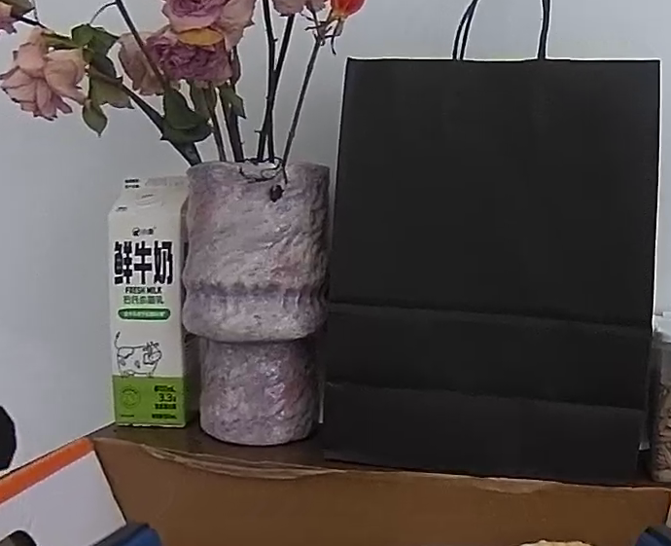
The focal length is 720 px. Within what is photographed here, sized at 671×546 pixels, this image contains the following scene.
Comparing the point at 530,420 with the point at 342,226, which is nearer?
the point at 530,420

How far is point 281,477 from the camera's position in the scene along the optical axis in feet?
1.215

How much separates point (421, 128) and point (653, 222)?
7.55 inches

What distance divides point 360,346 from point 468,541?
0.800 feet

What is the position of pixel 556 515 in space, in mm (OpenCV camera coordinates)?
(110, 120, 334)

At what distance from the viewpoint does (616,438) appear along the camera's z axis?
50.8cm

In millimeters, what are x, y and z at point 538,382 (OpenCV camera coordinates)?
(153, 81, 528)

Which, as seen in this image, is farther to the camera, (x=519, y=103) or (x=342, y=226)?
(x=342, y=226)

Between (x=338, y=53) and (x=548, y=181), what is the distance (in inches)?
10.07

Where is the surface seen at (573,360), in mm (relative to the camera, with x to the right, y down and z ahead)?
(177, 64, 518)

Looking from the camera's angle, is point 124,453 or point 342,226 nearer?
point 124,453

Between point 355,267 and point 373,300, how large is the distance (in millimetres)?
30

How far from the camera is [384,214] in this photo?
56.8 cm

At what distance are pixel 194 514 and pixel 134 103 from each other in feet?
1.194

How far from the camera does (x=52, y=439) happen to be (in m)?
0.830

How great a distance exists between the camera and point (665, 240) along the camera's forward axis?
59.2 centimetres

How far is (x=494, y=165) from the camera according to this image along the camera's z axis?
0.540 m

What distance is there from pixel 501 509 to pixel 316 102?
0.443 metres

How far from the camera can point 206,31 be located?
0.505 metres

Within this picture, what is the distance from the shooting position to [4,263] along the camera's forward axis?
83.4 centimetres

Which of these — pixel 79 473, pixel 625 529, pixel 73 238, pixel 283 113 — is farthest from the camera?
pixel 73 238

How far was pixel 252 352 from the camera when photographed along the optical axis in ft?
2.008

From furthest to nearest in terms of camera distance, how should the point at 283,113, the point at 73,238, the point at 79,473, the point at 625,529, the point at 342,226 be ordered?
the point at 73,238, the point at 283,113, the point at 342,226, the point at 79,473, the point at 625,529
